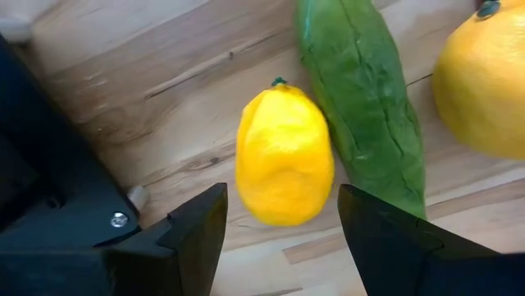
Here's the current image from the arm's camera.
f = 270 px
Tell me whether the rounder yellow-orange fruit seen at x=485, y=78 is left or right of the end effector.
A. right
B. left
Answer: A
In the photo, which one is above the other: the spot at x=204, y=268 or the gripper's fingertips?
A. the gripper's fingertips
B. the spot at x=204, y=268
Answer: A
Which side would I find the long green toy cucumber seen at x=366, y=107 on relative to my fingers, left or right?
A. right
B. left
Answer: A
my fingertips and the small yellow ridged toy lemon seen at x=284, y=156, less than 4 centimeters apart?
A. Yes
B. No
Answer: A
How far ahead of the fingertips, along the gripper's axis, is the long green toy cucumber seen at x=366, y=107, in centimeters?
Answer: 1.2 centimeters.
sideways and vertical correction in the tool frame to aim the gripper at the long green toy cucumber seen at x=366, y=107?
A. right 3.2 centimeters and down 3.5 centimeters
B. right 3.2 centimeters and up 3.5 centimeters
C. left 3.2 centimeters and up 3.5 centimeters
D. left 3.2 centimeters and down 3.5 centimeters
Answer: B
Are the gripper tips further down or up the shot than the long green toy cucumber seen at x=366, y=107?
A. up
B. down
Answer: B
